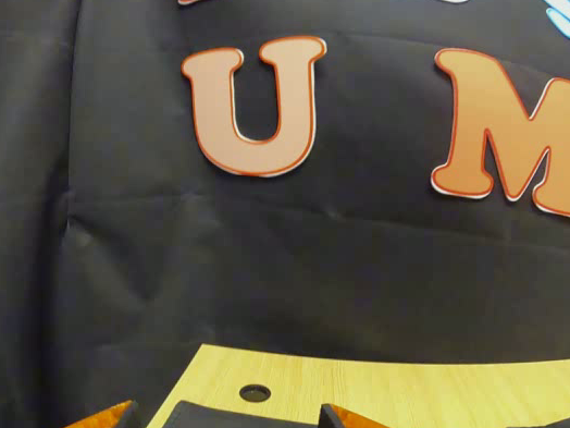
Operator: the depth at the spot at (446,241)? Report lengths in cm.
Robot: 57.2
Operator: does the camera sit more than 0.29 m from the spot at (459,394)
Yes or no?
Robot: Yes
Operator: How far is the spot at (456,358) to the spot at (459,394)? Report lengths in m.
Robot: 0.103
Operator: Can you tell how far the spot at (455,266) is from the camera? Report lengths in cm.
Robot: 56.9
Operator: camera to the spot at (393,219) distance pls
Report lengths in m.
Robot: 0.602
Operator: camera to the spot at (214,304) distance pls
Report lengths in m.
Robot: 0.716
